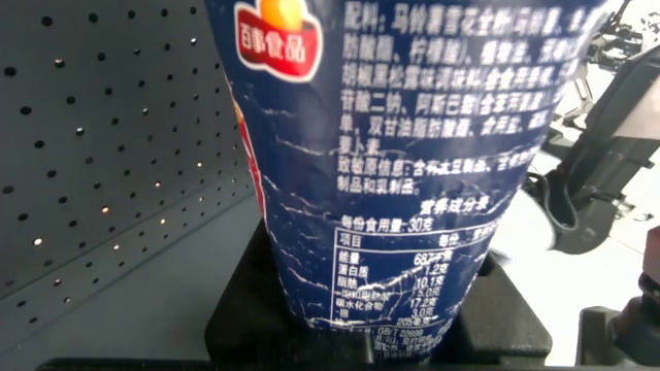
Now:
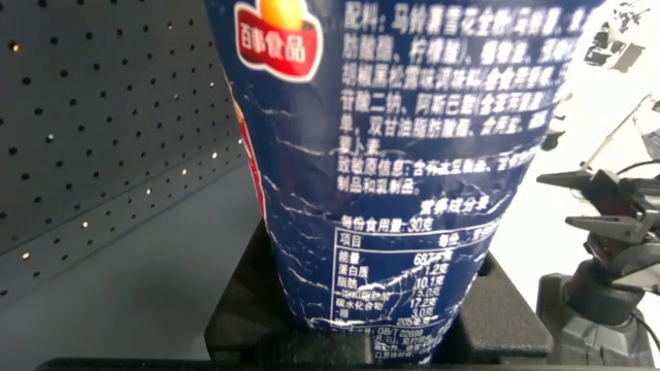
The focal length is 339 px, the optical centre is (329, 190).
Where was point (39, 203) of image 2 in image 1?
[75, 227]
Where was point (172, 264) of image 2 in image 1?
[203, 288]
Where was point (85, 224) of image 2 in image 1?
[116, 246]
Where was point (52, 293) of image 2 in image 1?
[81, 318]
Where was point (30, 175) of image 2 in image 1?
[67, 199]
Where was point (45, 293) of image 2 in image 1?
[74, 318]
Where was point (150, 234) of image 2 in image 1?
[180, 255]
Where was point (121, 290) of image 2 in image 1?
[151, 316]
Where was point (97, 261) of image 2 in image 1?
[127, 283]
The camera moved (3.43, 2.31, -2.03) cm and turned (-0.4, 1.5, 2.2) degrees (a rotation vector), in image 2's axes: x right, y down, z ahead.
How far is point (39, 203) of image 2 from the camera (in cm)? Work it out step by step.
In image 1: (75, 227)
Lens distortion: small
Without the rotation = (75, 227) rotated by (0.4, -1.5, -2.2) degrees = (63, 235)
Disparity in y = 235 - 203 = 32 px
Pixels from centre = 235 - 190 = 45 px
Depth = (focal length * move down - pixels from centre * move ahead) / disparity = (339 * 2.31 - 45 * (-2.03)) / 32 = (783.09 - (-91.35)) / 32 = 874.44 / 32 = 27.3 cm
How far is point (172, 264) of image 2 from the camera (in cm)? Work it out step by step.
In image 1: (203, 288)
Lens distortion: small
Without the rotation = (203, 288) rotated by (0.4, -1.5, -2.2) degrees = (197, 291)
Disparity in y = 291 - 264 = 27 px
Pixels from centre = 291 - 190 = 101 px
Depth = (focal length * move down - pixels from centre * move ahead) / disparity = (339 * 2.31 - 101 * (-2.03)) / 27 = (783.09 - (-205.03)) / 27 = 988.12 / 27 = 36.6 cm
